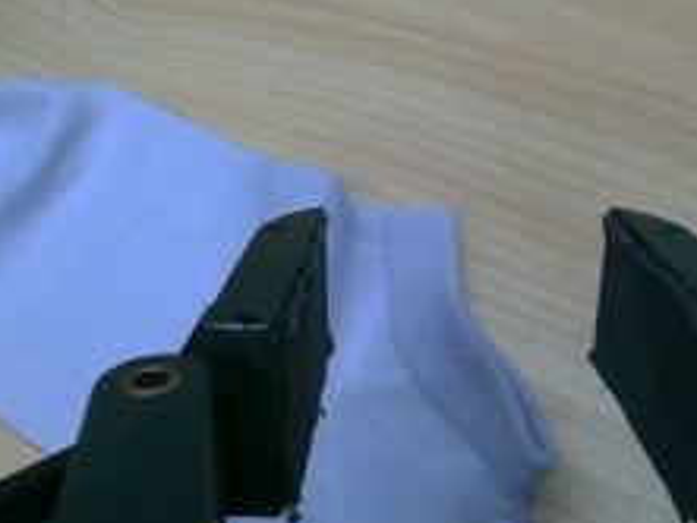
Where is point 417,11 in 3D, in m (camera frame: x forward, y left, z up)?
(0.196, -0.020, 0.074)

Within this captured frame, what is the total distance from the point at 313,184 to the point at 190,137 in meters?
0.04

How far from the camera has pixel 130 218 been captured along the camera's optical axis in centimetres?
17.2

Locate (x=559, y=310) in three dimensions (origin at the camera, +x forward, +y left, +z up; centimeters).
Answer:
(14.8, -4.7, -1.1)

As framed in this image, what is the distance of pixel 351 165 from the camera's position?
0.17 metres

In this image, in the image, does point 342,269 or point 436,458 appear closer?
point 436,458

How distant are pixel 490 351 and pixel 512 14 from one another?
0.345ft

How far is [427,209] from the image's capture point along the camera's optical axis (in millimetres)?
163

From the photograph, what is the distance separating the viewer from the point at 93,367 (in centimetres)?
15.5

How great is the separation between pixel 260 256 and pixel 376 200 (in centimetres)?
8.3

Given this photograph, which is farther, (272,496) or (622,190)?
(622,190)

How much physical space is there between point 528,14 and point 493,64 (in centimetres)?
2.2

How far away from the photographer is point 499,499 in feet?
0.42

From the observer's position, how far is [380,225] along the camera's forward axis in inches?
6.42

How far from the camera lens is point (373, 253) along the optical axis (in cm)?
15.9

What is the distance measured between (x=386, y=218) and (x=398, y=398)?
4.5 centimetres

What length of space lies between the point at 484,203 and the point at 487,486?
66 millimetres

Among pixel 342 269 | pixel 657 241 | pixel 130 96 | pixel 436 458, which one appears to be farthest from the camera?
pixel 130 96

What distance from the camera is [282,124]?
0.18 metres

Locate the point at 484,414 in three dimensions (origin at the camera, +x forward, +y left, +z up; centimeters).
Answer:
(13.5, -2.7, -3.0)

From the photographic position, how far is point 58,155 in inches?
7.17

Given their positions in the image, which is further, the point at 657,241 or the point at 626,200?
the point at 626,200

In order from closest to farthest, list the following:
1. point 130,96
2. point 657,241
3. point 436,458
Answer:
1. point 657,241
2. point 436,458
3. point 130,96
